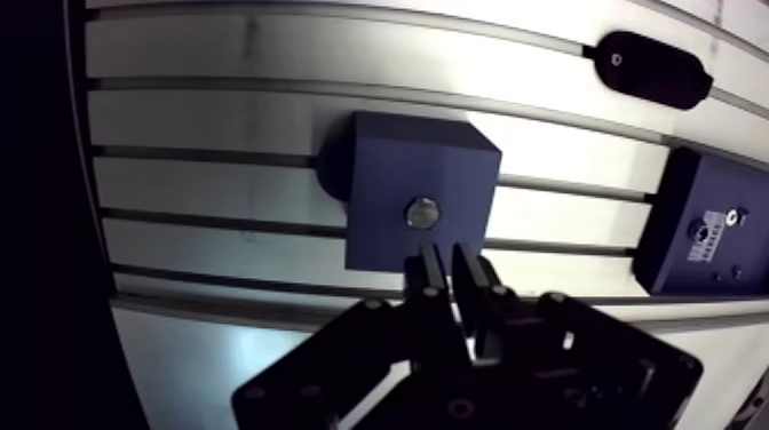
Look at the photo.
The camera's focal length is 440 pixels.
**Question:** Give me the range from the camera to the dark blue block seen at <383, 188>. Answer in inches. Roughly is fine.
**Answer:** 9 inches, roughly.

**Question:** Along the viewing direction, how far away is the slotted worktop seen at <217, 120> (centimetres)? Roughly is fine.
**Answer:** Its depth is about 27 centimetres.

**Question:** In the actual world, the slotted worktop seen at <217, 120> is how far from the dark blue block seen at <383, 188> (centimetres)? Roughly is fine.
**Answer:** ~13 centimetres

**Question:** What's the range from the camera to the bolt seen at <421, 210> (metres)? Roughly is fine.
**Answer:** Estimated at 0.22 metres.

